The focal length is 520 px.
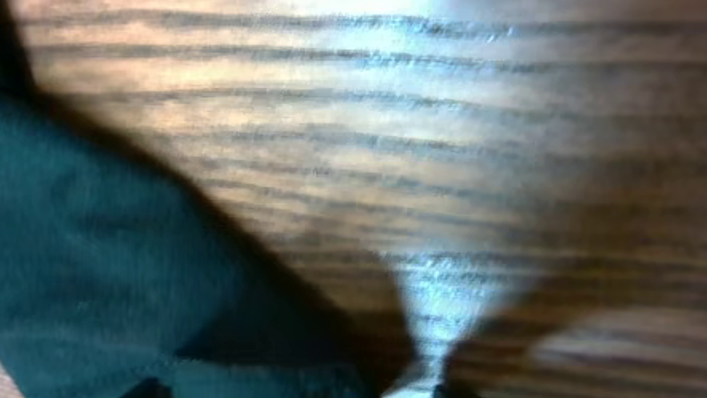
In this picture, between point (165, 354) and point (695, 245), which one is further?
point (165, 354)

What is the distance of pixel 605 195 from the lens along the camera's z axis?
0.256 feet

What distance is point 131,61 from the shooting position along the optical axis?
3.69 inches

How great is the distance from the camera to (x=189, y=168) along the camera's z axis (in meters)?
0.099

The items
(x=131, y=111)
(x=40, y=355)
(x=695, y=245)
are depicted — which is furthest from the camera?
(x=40, y=355)

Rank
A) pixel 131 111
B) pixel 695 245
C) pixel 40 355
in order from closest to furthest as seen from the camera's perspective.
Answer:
pixel 695 245
pixel 131 111
pixel 40 355

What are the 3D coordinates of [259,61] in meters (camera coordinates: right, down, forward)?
(-0.016, -0.023, 0.086)

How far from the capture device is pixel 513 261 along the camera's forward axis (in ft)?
0.282

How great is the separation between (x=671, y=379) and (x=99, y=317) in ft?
0.372

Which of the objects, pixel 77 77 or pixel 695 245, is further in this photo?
pixel 77 77

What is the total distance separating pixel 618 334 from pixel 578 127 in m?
0.035

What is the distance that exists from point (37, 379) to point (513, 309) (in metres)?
0.128

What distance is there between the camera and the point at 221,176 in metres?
0.097

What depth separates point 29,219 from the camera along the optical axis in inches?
4.34

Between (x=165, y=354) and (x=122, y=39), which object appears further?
(x=165, y=354)

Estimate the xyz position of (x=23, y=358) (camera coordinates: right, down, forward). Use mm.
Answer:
(-92, 45, 133)

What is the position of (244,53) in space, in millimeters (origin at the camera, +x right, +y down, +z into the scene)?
(-18, -24, 86)

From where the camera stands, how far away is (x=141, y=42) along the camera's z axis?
9.1cm

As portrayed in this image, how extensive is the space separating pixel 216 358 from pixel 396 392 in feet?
0.129

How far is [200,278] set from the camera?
10.4 centimetres

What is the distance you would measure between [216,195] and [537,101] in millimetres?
59

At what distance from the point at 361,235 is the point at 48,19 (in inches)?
2.89

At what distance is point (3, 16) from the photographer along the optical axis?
0.099m
